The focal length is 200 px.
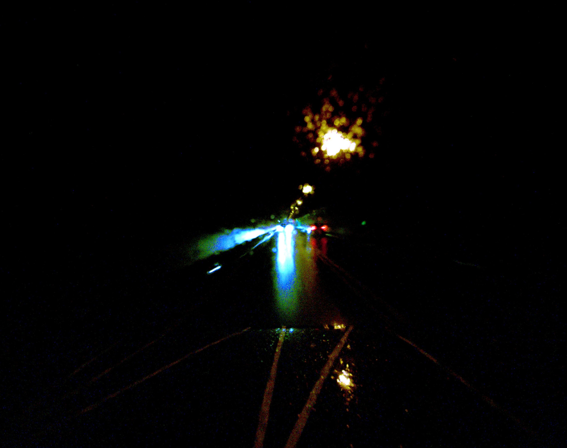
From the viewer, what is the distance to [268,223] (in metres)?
39.8

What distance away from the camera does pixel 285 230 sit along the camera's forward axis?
37.2 m

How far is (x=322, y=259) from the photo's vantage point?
8975mm

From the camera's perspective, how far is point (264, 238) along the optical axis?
857 inches

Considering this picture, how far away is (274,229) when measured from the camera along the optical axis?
51049 mm

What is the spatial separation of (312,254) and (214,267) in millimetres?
4993

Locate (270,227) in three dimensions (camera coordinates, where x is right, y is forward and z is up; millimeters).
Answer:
(-3078, 41861, -325)

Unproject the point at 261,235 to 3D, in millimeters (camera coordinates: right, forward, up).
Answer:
(-3051, 25813, -1212)

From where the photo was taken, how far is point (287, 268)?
24.4 ft

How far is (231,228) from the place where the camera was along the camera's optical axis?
41.9 feet

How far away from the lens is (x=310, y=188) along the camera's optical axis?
1936 cm

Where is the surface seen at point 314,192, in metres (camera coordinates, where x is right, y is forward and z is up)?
(3.51, 23.07, 3.93)

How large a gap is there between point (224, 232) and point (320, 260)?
5.73 m

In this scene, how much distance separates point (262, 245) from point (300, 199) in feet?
45.7

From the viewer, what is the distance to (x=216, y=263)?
26.3 ft
